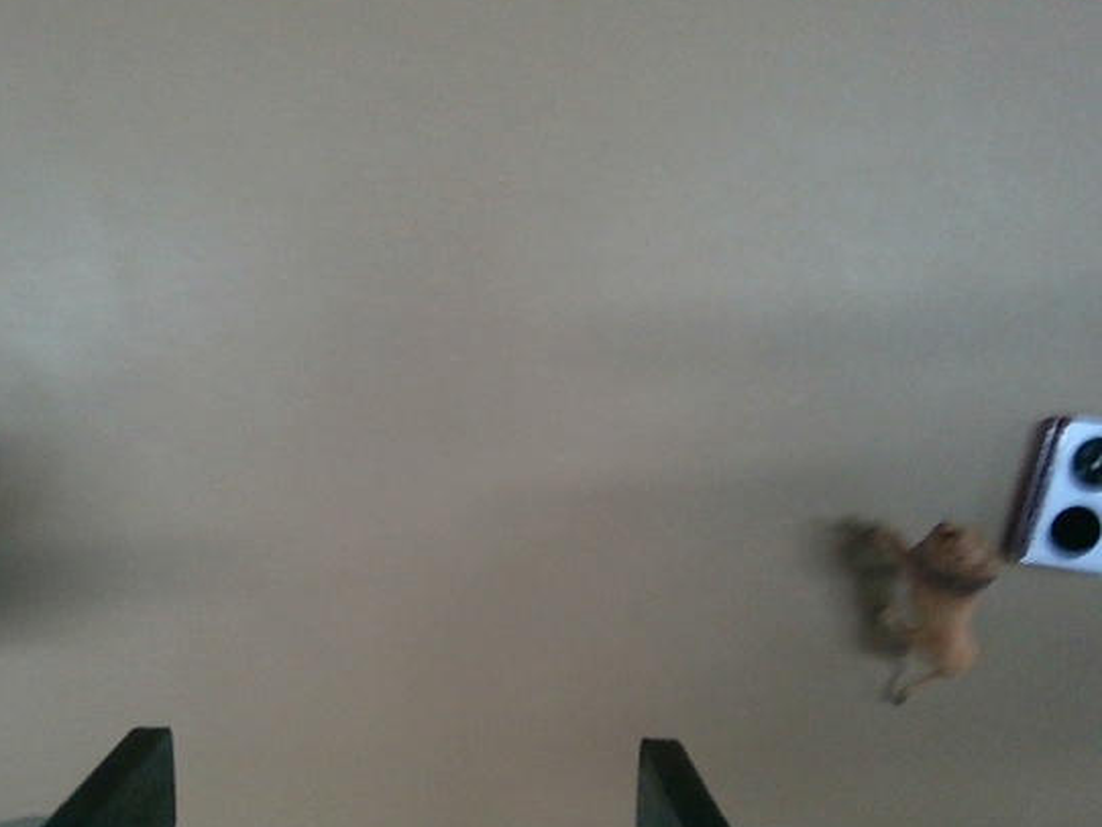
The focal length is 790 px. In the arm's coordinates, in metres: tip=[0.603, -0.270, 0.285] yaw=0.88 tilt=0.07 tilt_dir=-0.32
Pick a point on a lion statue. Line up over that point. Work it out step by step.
Lion statue: at (929, 597)
Where the gripper would land: (424, 514)
Offset right in the image ~ 0.267 m
Offset up in the image ~ -0.043 m
Image right, in the arm's axes = (cos(yaw), sin(yaw)) = (cos(0.88), sin(0.88)) = (0.637, 0.771)
Image up, in the arm's axes = (-sin(yaw), cos(yaw)) = (-0.771, 0.637)
Move = offset right * image right + offset up * image up = 0.267 * (0.637, 0.771) + (-0.043) * (-0.771, 0.637) = (0.203, 0.178) m
Target = tip + move = (0.603, -0.270) + (0.203, 0.178) = (0.806, -0.092) m
Length of the move = sqrt(0.203**2 + 0.178**2) = 0.270 m
Lined up already (within 0.02 m)? 0.270 >= 0.02, so no
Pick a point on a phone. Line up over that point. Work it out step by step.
Phone: at (1066, 495)
Where the gripper would land: (424, 514)
Offset right in the image ~ 0.356 m
Offset up in the image ~ 0.004 m
Image right, in the arm's axes = (cos(yaw), sin(yaw)) = (cos(0.88), sin(0.88)) = (0.637, 0.771)
Image up, in the arm's axes = (-sin(yaw), cos(yaw)) = (-0.771, 0.637)
Move = offset right * image right + offset up * image up = 0.356 * (0.637, 0.771) + 0.004 * (-0.771, 0.637) = (0.224, 0.277) m
Target = tip + move = (0.603, -0.270) + (0.224, 0.277) = (0.827, 0.007) m
Length of the move = sqrt(0.224**2 + 0.277**2) = 0.356 m
Lined up already (within 0.02 m)? 0.356 >= 0.02, so no
